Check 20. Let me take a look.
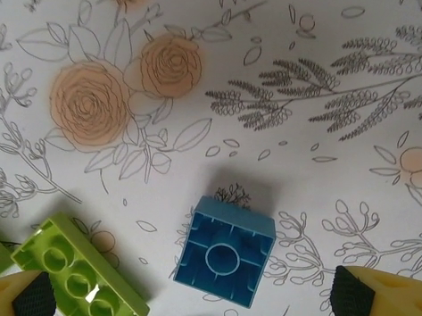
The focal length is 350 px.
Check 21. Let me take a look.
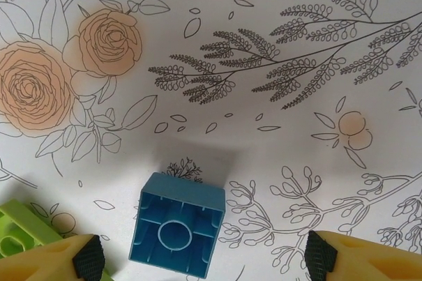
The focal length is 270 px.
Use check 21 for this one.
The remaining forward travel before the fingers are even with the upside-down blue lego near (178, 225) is 1.8 centimeters.
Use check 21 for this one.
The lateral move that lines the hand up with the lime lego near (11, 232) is 8.9 centimeters to the left.
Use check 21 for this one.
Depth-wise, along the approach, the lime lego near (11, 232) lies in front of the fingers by 2.7 centimeters.
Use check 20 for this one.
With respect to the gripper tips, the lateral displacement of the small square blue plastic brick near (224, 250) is 1.4 centimeters to the right.
